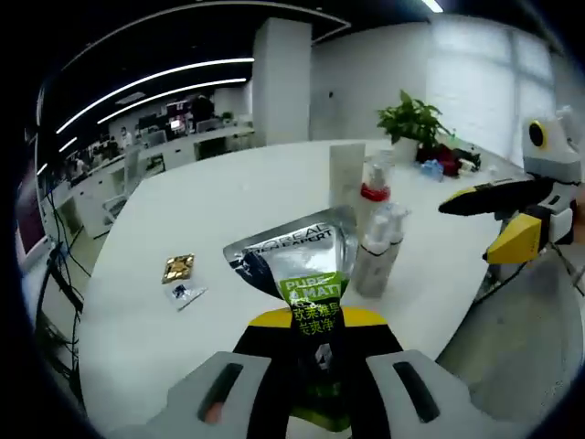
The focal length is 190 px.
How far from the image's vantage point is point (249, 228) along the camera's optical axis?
38.5 centimetres

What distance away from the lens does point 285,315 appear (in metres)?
0.097

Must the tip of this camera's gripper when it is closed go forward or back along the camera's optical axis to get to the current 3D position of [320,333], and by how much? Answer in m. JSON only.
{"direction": "back", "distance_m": 0.026}

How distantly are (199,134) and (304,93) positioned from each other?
170.1cm

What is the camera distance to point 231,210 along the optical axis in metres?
0.442

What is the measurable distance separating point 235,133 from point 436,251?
8.018 feet

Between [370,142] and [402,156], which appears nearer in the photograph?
[402,156]

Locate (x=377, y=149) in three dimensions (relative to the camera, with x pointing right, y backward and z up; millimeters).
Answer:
(409, -1090, 470)

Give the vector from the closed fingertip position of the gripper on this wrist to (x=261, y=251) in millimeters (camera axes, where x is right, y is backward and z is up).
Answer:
(-33, -9, 32)

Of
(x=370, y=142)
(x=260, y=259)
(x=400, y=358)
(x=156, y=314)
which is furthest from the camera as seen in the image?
(x=370, y=142)

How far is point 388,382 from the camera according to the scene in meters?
0.045

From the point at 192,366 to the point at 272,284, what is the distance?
0.576 feet

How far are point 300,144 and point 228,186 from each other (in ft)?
2.160

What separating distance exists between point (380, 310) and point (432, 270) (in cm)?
13.7

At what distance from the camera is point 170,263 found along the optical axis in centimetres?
28.5

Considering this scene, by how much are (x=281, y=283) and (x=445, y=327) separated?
0.797 feet

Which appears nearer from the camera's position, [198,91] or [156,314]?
[156,314]

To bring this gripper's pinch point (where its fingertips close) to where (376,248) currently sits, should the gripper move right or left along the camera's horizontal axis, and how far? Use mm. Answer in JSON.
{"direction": "right", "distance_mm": 73}

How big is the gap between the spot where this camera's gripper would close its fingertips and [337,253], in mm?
38

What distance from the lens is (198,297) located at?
23.7cm

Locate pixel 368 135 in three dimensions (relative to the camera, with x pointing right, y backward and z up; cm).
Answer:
(82.2, -251.2, 129.5)

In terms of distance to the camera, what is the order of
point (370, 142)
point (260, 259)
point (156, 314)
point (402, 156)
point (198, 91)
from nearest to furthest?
point (260, 259) → point (156, 314) → point (402, 156) → point (370, 142) → point (198, 91)

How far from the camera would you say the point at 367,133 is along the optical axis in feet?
8.246

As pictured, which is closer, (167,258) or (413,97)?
(167,258)

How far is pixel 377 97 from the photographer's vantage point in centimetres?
213.1

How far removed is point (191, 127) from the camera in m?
3.184

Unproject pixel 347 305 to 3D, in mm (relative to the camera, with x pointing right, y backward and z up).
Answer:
(48, -243, -107)
